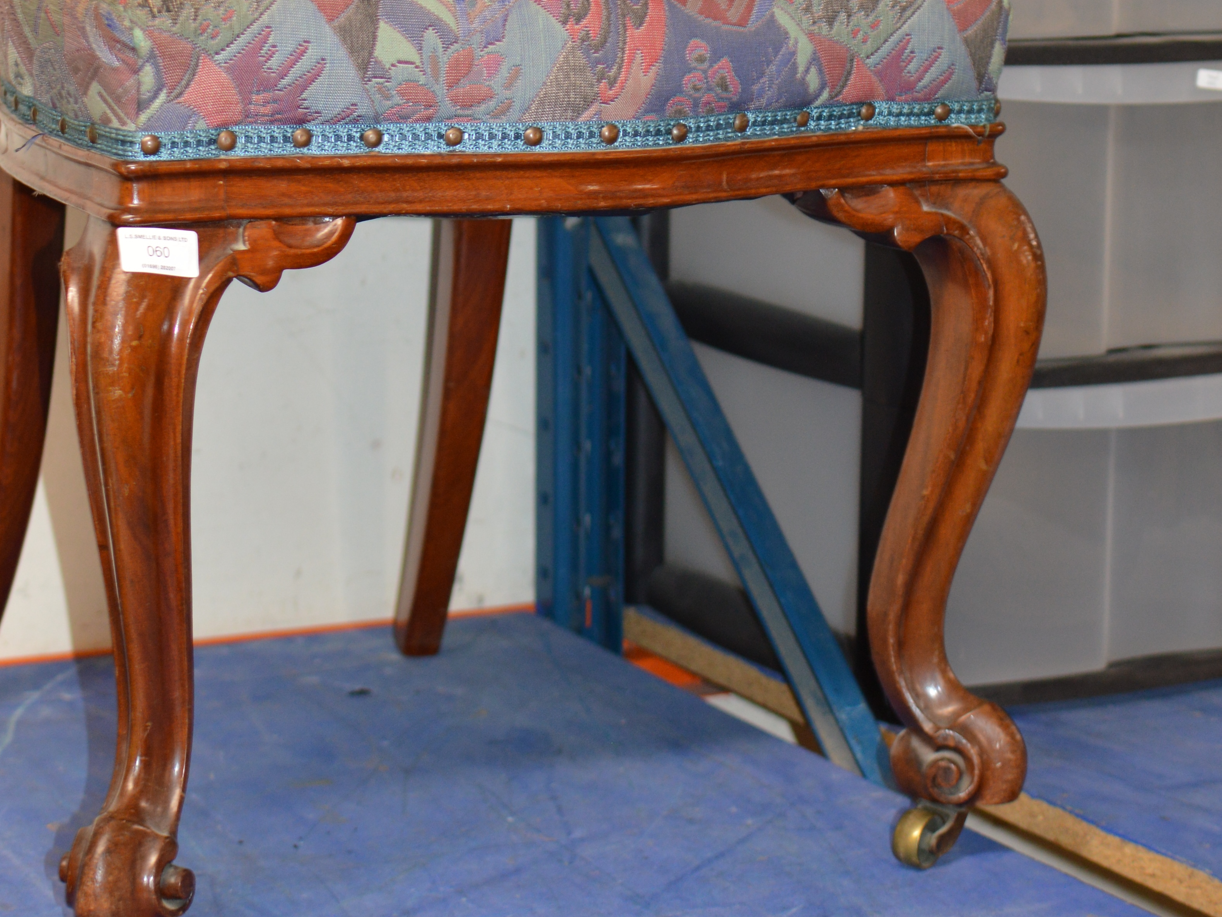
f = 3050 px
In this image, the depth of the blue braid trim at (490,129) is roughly 1.46 meters.
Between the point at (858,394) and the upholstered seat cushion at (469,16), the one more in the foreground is the upholstered seat cushion at (469,16).
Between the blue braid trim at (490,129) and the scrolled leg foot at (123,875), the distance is 0.39 meters.
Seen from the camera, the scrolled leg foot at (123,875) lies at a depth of 1.45 meters.
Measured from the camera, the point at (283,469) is 2.14 meters away.
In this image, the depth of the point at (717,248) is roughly 2.13 meters.
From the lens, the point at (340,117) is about 1.44 meters away.
